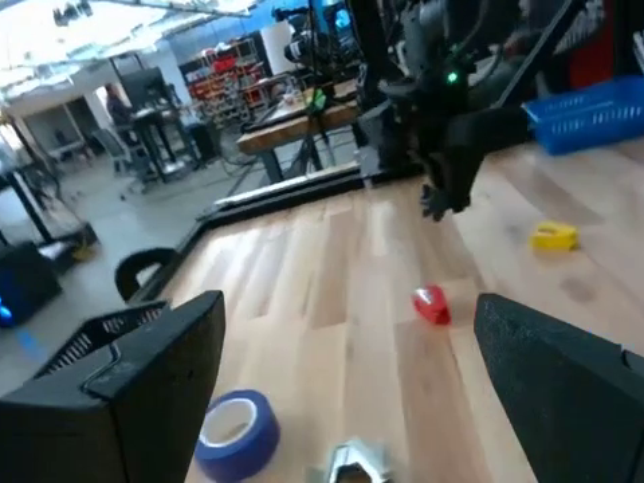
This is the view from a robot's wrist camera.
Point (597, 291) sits 34.3 centimetres from the camera.
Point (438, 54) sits 40.7 centimetres from the camera.
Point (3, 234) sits 387.3 centimetres from the camera.
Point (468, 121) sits 36.9 centimetres from the camera.
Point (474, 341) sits 33.6 centimetres from the camera.
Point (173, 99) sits 494.5 centimetres from the camera.
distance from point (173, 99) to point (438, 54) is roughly 509.2 centimetres
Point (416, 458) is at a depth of 26.2 centimetres.
